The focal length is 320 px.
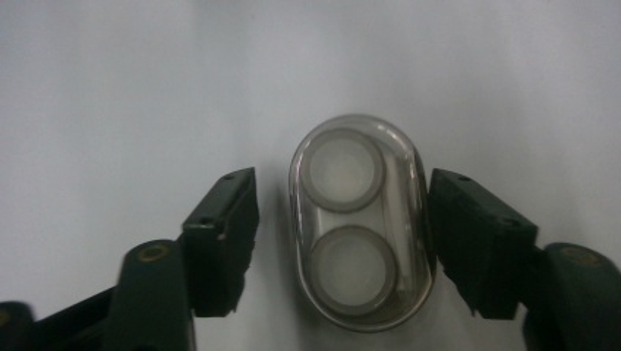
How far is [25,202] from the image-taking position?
4.77 inches

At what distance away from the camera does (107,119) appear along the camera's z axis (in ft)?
0.405

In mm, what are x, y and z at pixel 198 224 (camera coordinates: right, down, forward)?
(-23, 10, 65)

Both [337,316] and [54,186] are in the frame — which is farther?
[54,186]

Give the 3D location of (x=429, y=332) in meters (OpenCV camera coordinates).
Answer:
(0.040, 0.052, 0.105)

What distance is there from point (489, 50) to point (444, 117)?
0.032m

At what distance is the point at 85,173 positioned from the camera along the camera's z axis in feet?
0.397

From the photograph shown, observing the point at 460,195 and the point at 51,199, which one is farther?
the point at 51,199

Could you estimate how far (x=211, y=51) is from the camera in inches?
4.91

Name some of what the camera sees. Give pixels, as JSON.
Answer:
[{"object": "small clear oval case", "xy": [355, 225]}]

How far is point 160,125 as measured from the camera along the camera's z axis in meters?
0.122

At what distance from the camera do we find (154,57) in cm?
12.6

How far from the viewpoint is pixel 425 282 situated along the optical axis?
9.2cm

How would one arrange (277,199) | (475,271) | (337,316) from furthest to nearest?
(277,199)
(337,316)
(475,271)

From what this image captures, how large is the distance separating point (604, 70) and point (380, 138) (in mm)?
90

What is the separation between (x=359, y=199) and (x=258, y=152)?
44 mm

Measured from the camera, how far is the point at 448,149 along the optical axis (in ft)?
0.372

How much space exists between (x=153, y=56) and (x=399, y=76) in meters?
0.097
